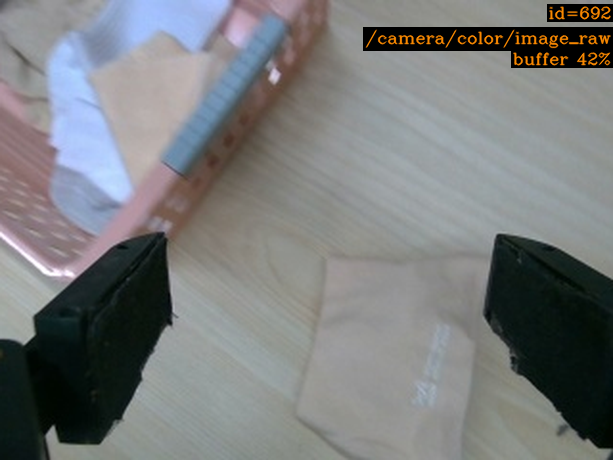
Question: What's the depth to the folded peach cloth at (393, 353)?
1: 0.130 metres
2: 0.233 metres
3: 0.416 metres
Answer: 2

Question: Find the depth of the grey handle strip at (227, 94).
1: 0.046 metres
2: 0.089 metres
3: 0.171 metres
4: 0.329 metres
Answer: 3

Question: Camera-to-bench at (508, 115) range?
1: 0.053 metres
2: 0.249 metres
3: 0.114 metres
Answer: 2

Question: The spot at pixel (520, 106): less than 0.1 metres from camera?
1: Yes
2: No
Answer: 2

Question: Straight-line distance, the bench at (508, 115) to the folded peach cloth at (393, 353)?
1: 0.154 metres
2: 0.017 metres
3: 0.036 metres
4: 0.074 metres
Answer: 1

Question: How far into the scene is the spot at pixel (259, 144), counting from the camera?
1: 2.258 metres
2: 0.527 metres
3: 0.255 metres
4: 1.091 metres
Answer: 3

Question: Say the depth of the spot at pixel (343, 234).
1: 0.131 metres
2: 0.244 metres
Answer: 2

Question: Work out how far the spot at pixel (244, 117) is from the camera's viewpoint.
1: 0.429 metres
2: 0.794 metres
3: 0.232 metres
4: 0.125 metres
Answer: 3

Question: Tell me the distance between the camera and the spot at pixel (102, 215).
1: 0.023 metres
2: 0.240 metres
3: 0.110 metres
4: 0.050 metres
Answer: 2

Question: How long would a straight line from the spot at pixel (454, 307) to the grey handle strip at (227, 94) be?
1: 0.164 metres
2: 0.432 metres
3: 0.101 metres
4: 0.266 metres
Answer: 1

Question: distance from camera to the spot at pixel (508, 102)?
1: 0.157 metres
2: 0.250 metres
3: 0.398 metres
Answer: 2

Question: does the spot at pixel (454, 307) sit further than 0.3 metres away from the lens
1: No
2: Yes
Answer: 1

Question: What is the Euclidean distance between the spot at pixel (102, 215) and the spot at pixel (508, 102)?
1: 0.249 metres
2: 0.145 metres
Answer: 1

